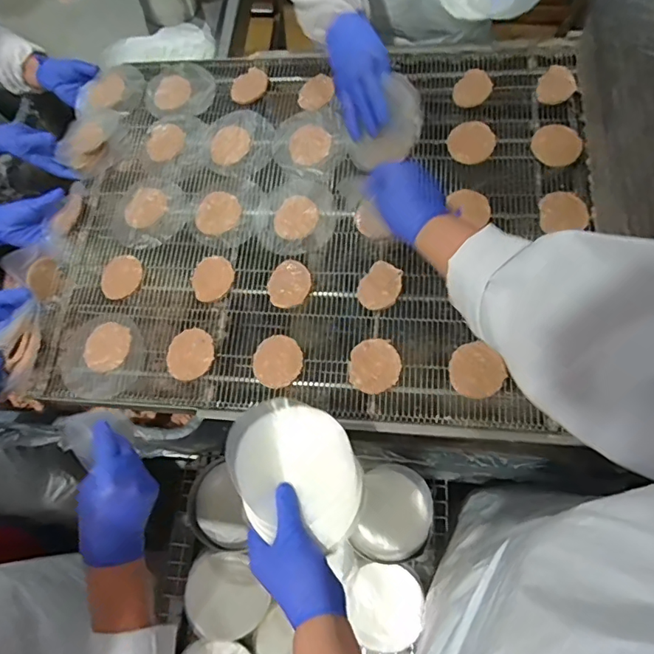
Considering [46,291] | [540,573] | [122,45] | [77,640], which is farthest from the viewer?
[122,45]

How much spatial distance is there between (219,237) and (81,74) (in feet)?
1.480

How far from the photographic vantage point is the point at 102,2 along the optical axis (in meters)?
1.279

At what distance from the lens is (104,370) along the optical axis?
679mm

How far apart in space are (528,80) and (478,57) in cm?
8.7

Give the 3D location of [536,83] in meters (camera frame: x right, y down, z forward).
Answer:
(0.325, -0.379, 0.765)

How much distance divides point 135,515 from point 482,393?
41.6 cm

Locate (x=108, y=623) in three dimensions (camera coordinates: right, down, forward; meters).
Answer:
(-0.220, 0.298, 0.488)

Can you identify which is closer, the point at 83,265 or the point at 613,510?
the point at 613,510

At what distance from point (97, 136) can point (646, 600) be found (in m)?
0.887

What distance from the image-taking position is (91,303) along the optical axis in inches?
28.70

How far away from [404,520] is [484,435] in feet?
0.788

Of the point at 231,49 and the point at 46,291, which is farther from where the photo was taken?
the point at 231,49

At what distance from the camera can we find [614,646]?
0.172 meters

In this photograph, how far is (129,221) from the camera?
0.763 meters

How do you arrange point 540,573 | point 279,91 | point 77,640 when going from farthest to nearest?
point 279,91 > point 77,640 > point 540,573

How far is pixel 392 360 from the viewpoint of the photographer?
63.2cm

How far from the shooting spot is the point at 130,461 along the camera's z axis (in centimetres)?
52.1

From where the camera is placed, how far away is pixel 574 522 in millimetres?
257

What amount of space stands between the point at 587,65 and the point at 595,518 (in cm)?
67.1

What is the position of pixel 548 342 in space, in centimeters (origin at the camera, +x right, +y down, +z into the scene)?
(17.7, 1.3, 39.2)

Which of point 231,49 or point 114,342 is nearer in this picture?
point 114,342

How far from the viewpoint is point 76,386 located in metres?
0.670
